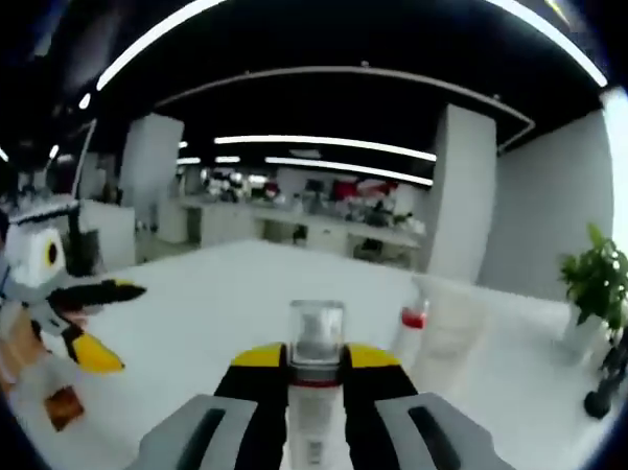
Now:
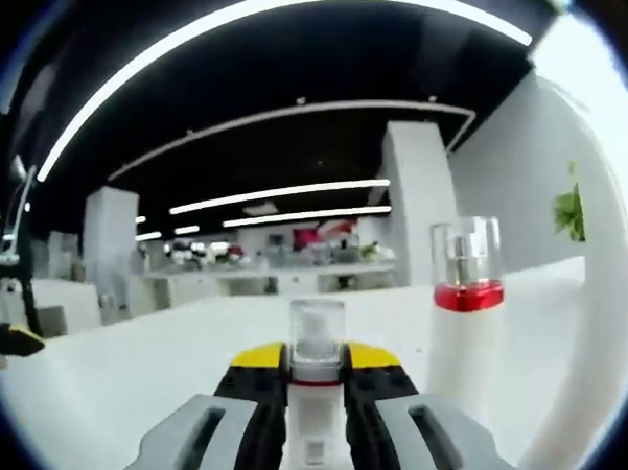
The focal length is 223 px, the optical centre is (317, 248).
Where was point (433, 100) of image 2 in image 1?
[496, 98]
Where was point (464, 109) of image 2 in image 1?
[525, 116]
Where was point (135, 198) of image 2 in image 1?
[180, 126]
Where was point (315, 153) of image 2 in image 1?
[370, 113]
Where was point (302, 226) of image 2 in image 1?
[343, 177]
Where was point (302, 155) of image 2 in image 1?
[357, 112]
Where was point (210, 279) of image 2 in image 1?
[244, 215]
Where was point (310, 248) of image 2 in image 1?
[346, 201]
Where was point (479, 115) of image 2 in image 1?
[538, 127]
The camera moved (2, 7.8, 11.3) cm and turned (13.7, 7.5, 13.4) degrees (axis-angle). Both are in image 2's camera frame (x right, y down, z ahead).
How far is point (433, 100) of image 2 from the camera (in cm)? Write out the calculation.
In image 1: (496, 98)
Lens distortion: too large to triangulate
Depth by eye ~ 195.4 cm
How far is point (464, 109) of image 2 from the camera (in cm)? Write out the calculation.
In image 1: (525, 116)
Lens distortion: too large to triangulate
Depth by eye ~ 199.3 cm
